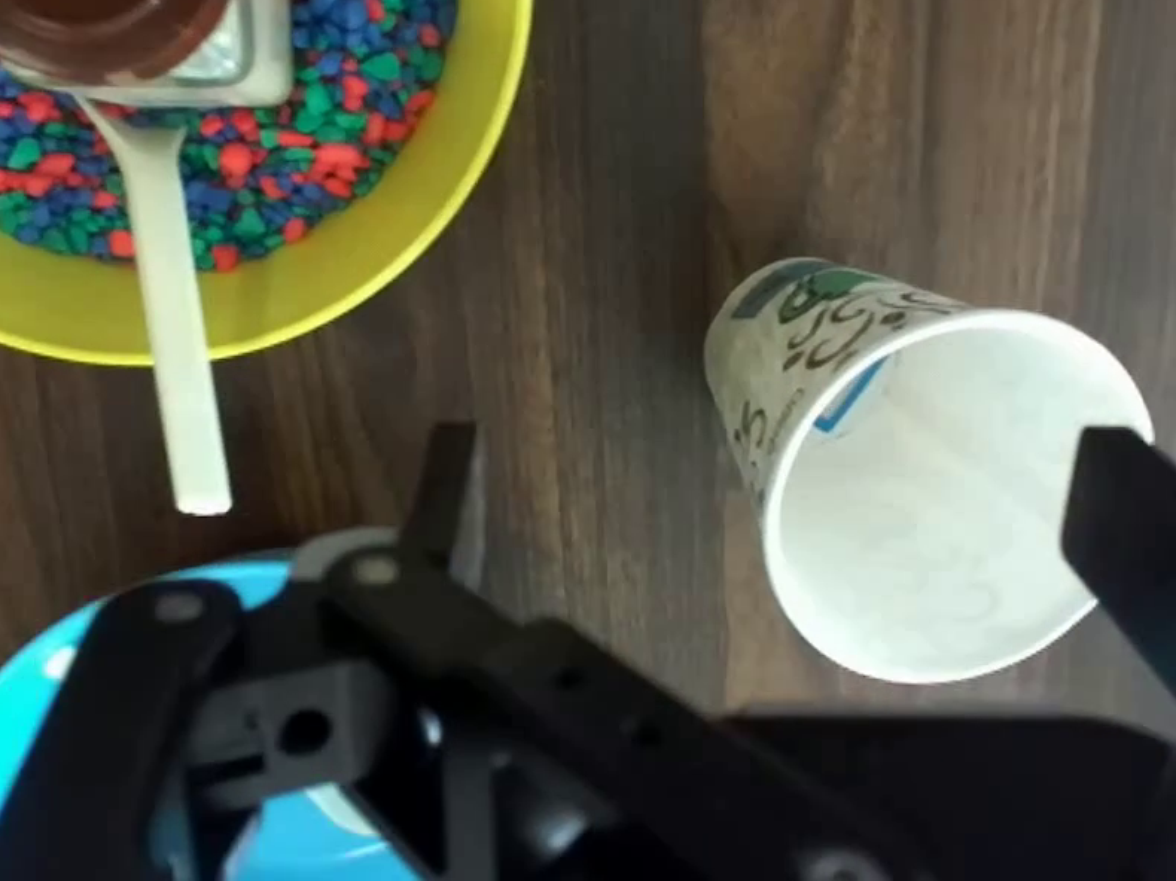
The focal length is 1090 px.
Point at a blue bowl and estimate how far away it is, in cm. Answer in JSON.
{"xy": [6, 712], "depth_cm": 28.6}
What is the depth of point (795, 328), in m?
0.268
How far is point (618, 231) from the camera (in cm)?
32.7
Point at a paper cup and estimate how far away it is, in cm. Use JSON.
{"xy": [907, 399], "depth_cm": 30.6}
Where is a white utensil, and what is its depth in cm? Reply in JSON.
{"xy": [146, 149], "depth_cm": 25.4}
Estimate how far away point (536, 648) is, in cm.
9.4
